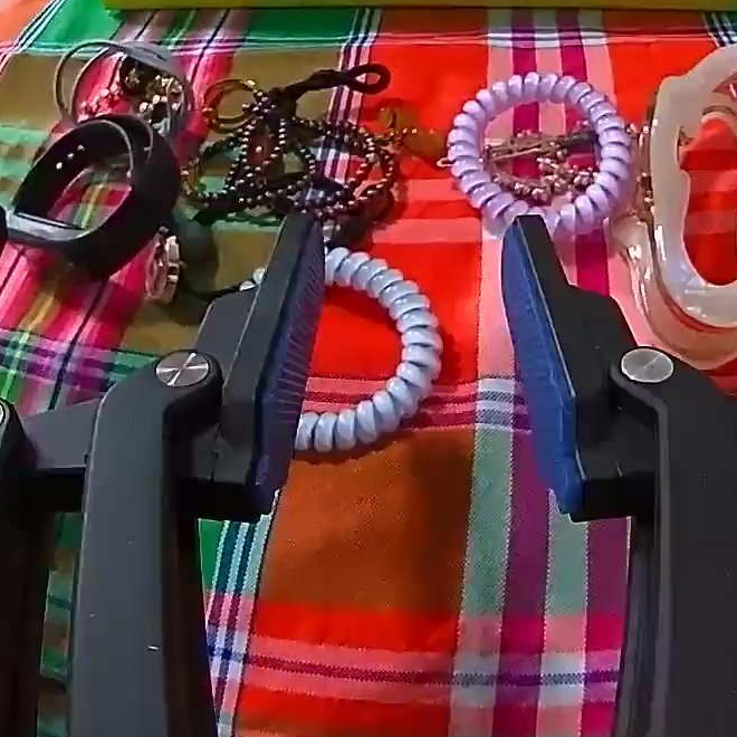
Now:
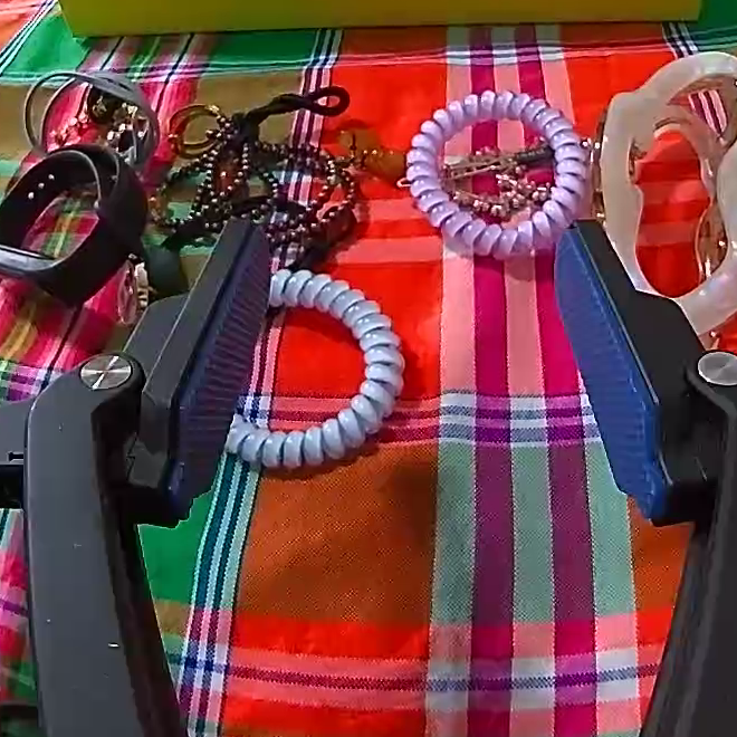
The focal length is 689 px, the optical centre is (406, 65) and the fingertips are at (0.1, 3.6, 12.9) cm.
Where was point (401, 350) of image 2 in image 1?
[439, 332]
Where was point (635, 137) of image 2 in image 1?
[684, 123]
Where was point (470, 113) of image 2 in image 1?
[514, 94]
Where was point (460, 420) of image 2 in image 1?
[498, 406]
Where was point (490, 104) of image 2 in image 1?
[534, 86]
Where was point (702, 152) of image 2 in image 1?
out of view
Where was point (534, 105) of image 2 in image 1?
[578, 88]
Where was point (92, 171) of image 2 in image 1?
[124, 142]
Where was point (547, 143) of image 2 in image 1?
[590, 127]
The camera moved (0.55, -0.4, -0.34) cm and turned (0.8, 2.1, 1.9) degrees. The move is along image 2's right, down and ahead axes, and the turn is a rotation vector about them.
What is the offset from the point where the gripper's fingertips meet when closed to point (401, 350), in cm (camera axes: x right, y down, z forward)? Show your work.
In image 1: (439, 332)
Lens distortion: too large to triangulate
Estimated depth ≈ 16.3 cm
Right of the camera ≈ -0.1 cm
Down from the camera ≈ 7.2 cm
Offset = (right, down, depth) - fingertips = (-0.1, 7.2, 16.3) - (0.1, 3.6, 12.9) = (-0.2, 3.6, 3.4) cm
Between the fingers? no
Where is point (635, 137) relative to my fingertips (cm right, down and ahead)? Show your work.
In image 1: (684, 123)
Lens distortion: too large to triangulate
Estimated depth ≈ 16.9 cm
Right of the camera ≈ 5.9 cm
Down from the camera ≈ 1.9 cm
Offset = (right, down, depth) - fingertips = (5.9, 1.9, 16.9) - (0.1, 3.6, 12.9) = (5.8, -1.7, 4.0) cm
Between the fingers? no
